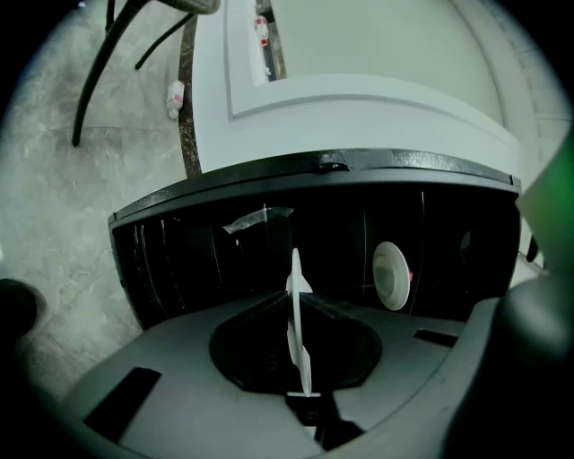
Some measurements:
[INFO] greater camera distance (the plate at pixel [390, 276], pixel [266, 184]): the plate at pixel [390, 276]
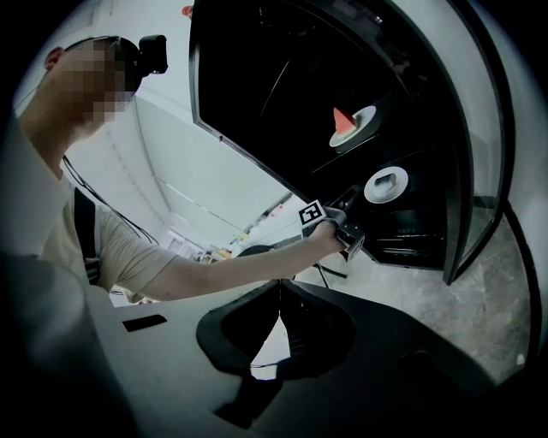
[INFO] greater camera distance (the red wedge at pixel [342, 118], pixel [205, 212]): pixel [205, 212]
